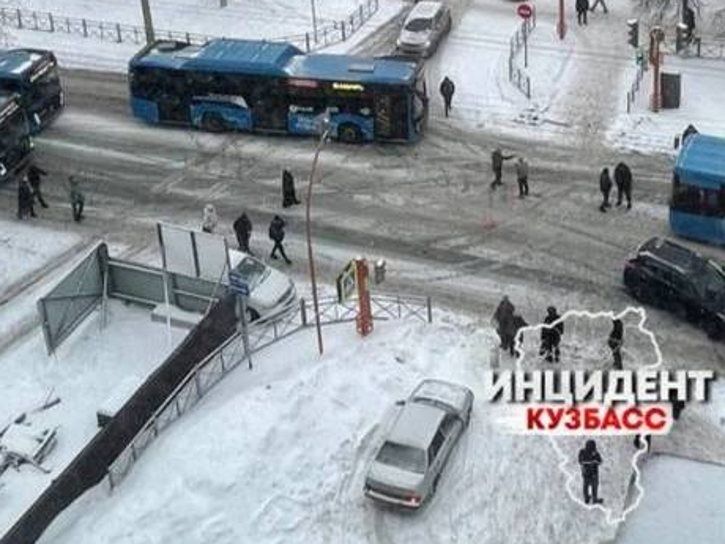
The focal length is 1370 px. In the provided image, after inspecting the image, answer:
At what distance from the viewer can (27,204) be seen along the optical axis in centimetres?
3401

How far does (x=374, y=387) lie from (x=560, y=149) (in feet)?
40.5

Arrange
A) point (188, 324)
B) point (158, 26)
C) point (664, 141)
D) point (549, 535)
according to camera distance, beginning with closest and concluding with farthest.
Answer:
point (549, 535) → point (188, 324) → point (664, 141) → point (158, 26)

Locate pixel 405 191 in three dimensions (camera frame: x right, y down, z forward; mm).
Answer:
(1085, -2009, 34132)

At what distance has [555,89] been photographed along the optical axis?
39059 mm

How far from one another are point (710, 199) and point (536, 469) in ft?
30.9

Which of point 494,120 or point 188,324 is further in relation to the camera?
point 494,120

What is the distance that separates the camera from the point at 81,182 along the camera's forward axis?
3581 cm

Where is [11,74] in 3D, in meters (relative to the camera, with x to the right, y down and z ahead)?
(-9.44, -5.32, 37.35)

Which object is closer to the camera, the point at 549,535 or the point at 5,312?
the point at 549,535

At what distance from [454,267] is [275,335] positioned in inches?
189

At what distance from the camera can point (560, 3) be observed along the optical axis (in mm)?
42111

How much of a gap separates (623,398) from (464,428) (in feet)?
11.1

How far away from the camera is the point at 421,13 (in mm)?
42213

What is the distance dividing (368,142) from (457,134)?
248 cm

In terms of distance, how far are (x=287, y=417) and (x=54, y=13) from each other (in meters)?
26.7

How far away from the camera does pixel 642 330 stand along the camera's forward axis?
2779cm

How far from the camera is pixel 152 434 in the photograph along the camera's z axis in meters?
25.1

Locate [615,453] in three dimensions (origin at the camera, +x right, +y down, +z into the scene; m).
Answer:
(4.49, 3.22, 24.20)

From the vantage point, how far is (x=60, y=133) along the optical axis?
38536 millimetres

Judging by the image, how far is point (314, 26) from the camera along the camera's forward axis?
44031 millimetres

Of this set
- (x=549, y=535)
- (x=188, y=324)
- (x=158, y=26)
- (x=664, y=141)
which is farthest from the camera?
(x=158, y=26)

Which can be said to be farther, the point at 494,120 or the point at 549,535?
the point at 494,120
